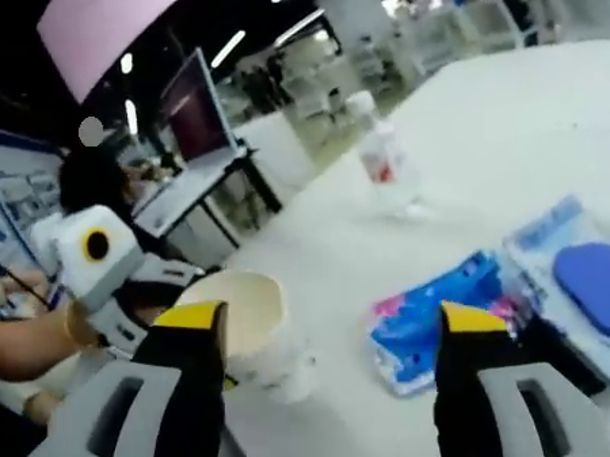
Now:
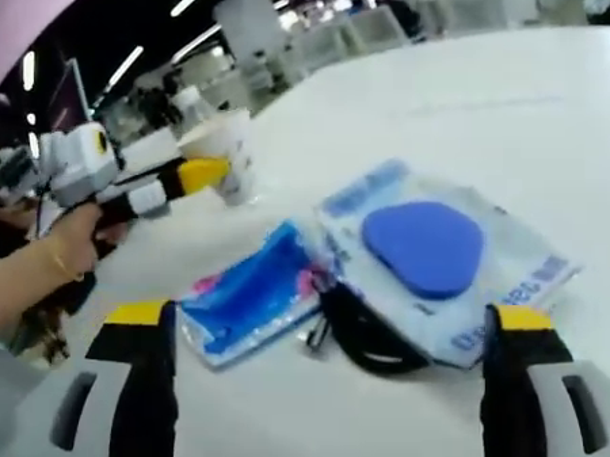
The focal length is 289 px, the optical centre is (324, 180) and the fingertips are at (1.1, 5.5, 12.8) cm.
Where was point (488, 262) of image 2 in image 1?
out of view
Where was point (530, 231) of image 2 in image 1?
out of view
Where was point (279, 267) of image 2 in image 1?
[473, 299]
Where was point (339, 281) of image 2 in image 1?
[540, 318]
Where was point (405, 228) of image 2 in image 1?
[590, 269]
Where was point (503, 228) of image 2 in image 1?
out of view
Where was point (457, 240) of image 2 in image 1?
out of view
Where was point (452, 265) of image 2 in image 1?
out of view
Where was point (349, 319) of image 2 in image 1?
[549, 352]
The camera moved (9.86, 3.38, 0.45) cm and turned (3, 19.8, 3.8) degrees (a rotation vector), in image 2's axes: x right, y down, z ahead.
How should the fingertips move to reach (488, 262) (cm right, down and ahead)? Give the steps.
Match in image 1: out of view, so can't triangulate
Depth ≈ 14.8 cm
Right of the camera ≈ 9.8 cm
Down from the camera ≈ 4.9 cm
Offset = (right, down, depth) − fingertips = (9.8, 4.9, 14.8) − (1.1, 5.5, 12.8) = (8.7, -0.6, 2.0) cm
Between the fingers? no
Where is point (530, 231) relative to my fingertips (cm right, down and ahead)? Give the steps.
Match in image 1: out of view, so can't triangulate
Depth ≈ 15.3 cm
Right of the camera ≈ 13.6 cm
Down from the camera ≈ 3.4 cm
Offset = (right, down, depth) − fingertips = (13.6, 3.4, 15.3) − (1.1, 5.5, 12.8) = (12.5, -2.1, 2.5) cm
Between the fingers? no
